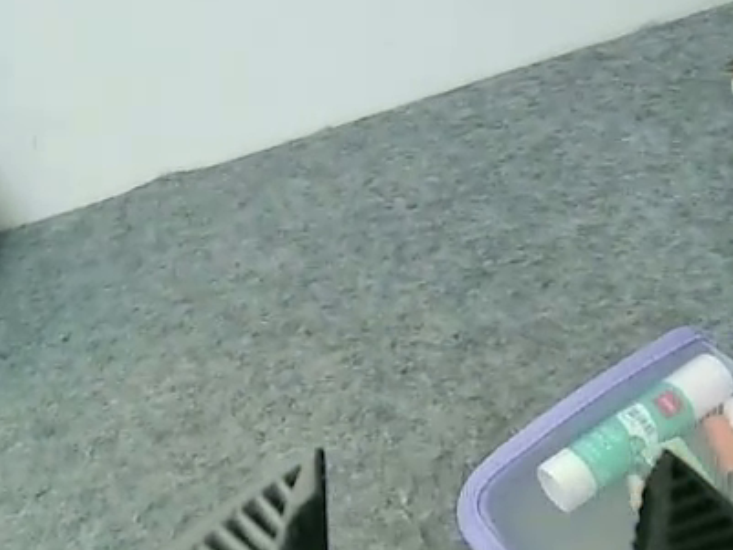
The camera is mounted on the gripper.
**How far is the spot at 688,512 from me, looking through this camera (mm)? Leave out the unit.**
108

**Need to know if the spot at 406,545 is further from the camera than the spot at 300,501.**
Yes.

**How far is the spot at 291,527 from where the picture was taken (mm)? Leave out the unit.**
106

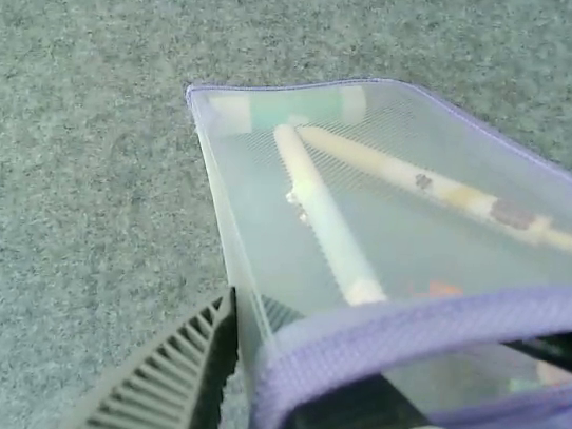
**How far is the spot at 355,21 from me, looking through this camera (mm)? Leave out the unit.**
293

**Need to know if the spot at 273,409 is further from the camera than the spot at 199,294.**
No.

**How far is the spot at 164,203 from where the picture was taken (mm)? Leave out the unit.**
262

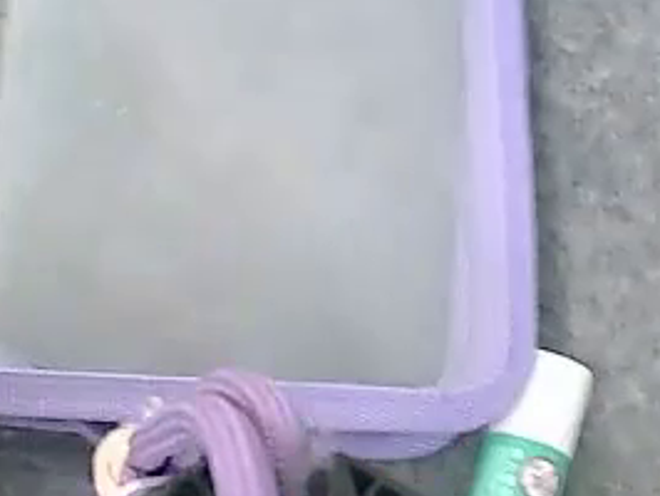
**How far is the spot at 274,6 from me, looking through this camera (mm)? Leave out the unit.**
296

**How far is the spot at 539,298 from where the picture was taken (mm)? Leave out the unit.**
277

